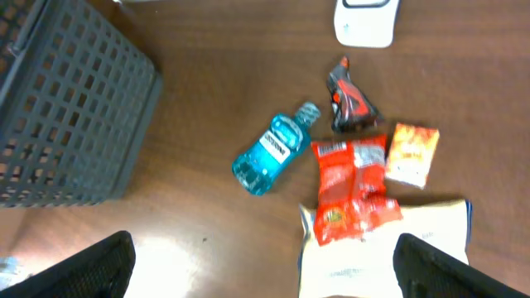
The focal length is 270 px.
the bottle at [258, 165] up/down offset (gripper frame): 13.9 centimetres down.
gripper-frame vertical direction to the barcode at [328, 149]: Down.
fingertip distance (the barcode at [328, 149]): 32.7 centimetres.
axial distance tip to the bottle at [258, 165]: 31.8 centimetres.
